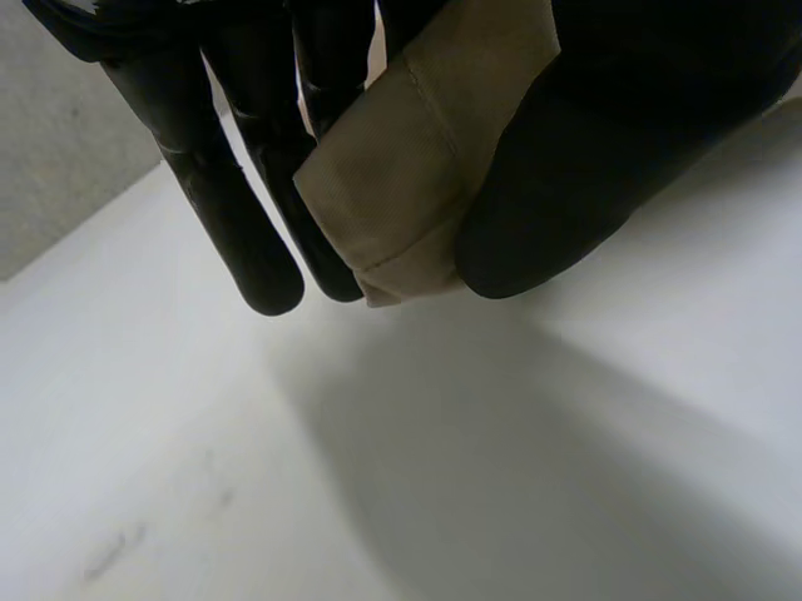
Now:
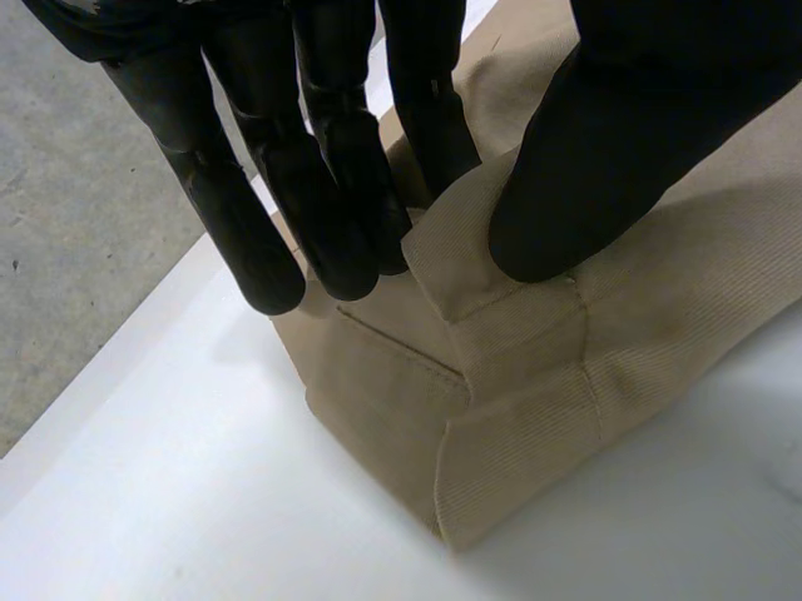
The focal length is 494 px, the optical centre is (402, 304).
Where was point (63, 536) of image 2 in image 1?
[98, 281]
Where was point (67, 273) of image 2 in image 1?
[110, 128]
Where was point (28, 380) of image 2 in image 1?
[71, 199]
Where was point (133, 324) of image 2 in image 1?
[152, 177]
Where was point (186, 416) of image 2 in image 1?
[176, 230]
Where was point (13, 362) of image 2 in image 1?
[63, 184]
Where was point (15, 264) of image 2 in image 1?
[75, 113]
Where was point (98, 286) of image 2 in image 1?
[131, 143]
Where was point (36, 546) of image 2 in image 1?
[82, 285]
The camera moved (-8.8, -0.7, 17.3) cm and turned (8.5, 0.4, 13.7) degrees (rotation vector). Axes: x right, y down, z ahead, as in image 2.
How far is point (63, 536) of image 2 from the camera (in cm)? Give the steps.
Match in image 1: (98, 281)
Lens distortion: small
Without the rotation = (98, 281) rotated by (-8.5, -0.4, -13.7) degrees = (101, 429)
Disparity in y = 429 - 536 = -107 px
Pixels from centre = 429 - 304 = 125 px
Depth = (focal length * move down - pixels from centre * move ahead) / disparity = (494 * (-0.7) - 125 * 17.3) / (-107) = (-345.8 - 2162.5) / (-107) = -2508.3 / (-107) = 23.4 cm
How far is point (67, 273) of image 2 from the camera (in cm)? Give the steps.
Match in image 1: (110, 128)
Lens distortion: small
Without the rotation = (110, 128) rotated by (-8.5, -0.4, -13.7) degrees = (90, 277)
Disparity in x = 90 - 67 = 23 px
Pixels from centre = 90 - 402 = -312 px
Depth = (focal length * move right - pixels from centre * move ahead) / disparity = (494 * (-8.8) - (-312) * 17.3) / 23 = (-4347.2 - (-5397.6)) / 23 = 1050.4 / 23 = 45.7 cm
